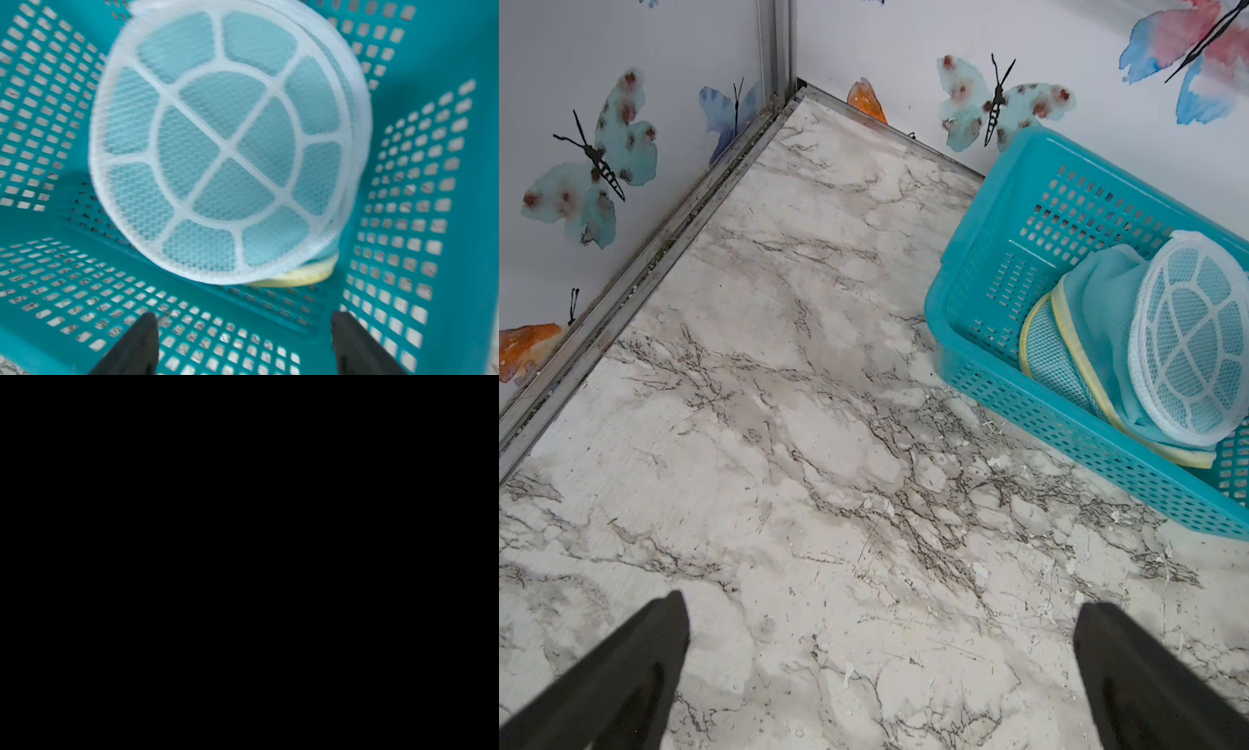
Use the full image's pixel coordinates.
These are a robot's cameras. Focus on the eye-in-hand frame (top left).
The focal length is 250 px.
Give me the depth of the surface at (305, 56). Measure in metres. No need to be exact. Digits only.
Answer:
0.15
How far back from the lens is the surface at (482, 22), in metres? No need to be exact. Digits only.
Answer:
0.14
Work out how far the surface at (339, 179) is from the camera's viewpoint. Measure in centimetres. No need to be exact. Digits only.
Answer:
16
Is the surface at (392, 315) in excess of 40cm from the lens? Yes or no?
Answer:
No
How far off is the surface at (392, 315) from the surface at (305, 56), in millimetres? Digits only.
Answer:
151
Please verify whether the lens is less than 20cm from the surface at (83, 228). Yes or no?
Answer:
No
